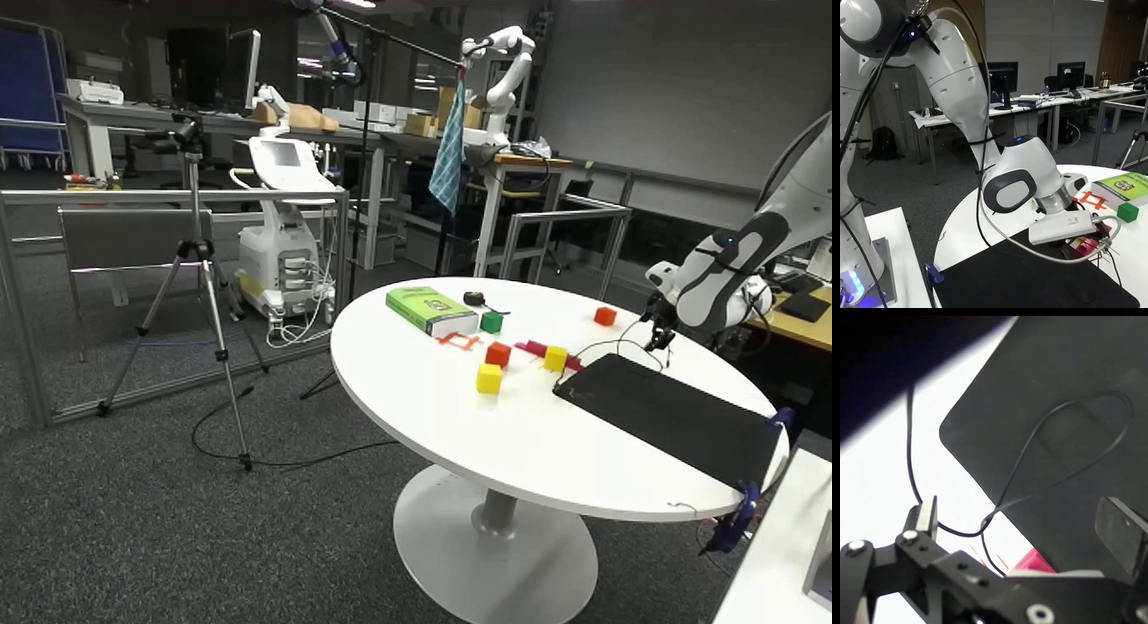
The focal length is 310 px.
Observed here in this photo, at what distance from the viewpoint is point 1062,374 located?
264 mm

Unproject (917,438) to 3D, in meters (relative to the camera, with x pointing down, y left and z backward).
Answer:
(-0.037, 0.092, -0.365)

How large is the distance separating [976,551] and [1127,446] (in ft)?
0.695

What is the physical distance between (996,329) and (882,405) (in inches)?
6.89

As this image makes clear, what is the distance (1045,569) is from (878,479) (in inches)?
9.96

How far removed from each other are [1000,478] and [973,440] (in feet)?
0.159

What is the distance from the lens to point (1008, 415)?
0.977 feet

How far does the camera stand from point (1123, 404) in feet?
0.825

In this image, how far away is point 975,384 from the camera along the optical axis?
0.304 meters

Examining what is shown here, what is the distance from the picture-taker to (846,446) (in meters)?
0.436

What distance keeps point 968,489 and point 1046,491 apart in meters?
0.093

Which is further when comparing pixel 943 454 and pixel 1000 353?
pixel 943 454

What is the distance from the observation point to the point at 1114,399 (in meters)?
0.253

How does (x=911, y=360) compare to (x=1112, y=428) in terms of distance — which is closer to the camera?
(x=1112, y=428)

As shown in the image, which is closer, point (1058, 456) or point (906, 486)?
point (1058, 456)

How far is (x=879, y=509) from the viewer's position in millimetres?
451

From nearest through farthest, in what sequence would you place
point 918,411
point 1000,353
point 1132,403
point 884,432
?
point 1132,403, point 1000,353, point 918,411, point 884,432

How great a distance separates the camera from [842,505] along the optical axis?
49.8 centimetres

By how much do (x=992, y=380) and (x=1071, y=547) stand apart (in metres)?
0.180

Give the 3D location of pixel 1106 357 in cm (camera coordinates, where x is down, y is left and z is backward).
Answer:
(-8.6, -8.4, -24.6)

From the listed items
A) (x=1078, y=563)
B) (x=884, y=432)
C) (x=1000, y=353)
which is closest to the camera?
(x=1000, y=353)

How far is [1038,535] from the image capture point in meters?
0.328

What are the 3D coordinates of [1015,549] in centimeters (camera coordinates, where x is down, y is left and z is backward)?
(8.9, -2.4, -35.2)
